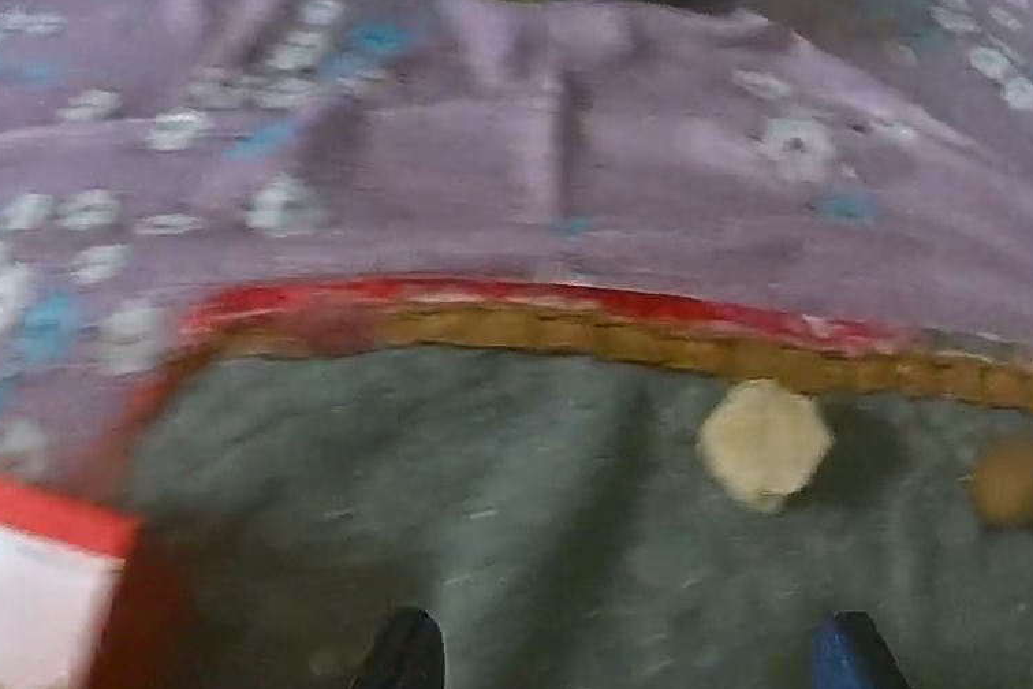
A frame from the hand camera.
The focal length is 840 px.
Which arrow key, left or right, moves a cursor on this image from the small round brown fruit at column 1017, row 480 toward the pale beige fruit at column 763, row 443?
left

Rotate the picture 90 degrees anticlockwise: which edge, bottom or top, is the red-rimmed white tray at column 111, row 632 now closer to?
bottom

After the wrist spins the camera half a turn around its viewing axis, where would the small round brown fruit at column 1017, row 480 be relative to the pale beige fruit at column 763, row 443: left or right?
left

